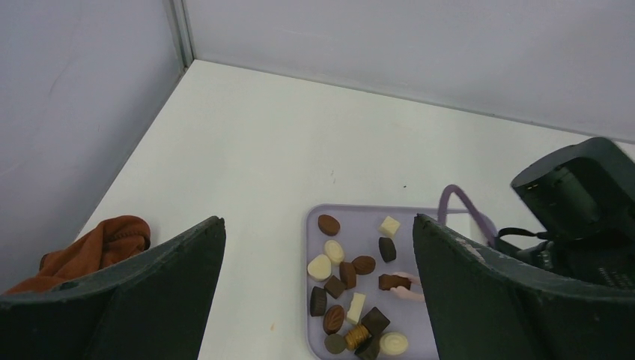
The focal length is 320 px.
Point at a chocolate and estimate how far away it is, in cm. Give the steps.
Pixel: (386, 245)
Edges: (383, 237), (391, 261)
Size in pixels = sqrt((391 - 383)**2 + (261 - 237)**2) = 25 px
Actual size ~ 3.5 cm
Distance = focal length * actual size / size in pixels = 320 * 3.5 / 25 = 44.8 cm
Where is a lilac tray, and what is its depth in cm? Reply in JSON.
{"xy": [360, 219], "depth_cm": 50.1}
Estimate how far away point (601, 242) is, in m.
0.229
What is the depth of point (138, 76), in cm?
56.1
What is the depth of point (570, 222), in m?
0.236
